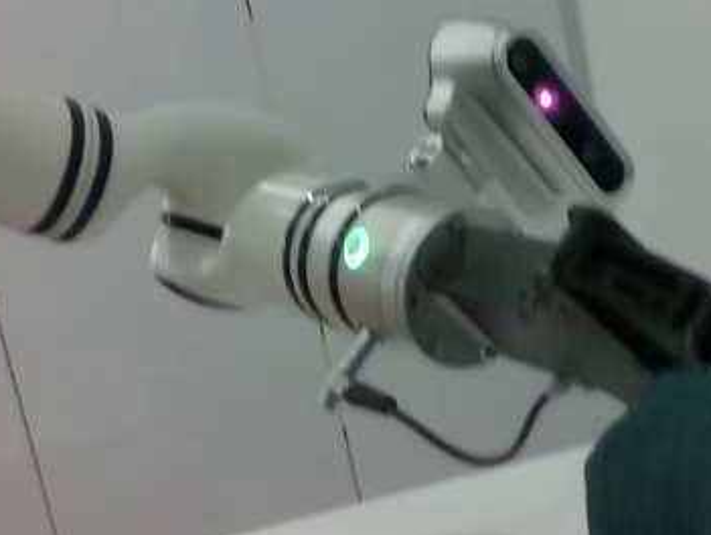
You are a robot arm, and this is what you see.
The spot at pixel [507, 489] is less than 400 millimeters from camera, true? Answer: No.
How far from the camera would you say the spot at pixel [355, 11] is? Use a full sentence. Answer: The range from the camera to the spot at pixel [355, 11] is 1539 millimeters.
Assess if the spot at pixel [27, 217] is at a larger distance from the camera than the spot at pixel [67, 461]. Answer: No.
I want to know how far the spot at pixel [697, 146] is from the camera. Use a full sentence. Answer: The estimated depth of the spot at pixel [697, 146] from the camera is 1102 millimeters.
How far does the spot at pixel [503, 187] lie from the point of view of this shot? Use a full sentence. Answer: The spot at pixel [503, 187] lies at roughly 482 millimeters from the camera.
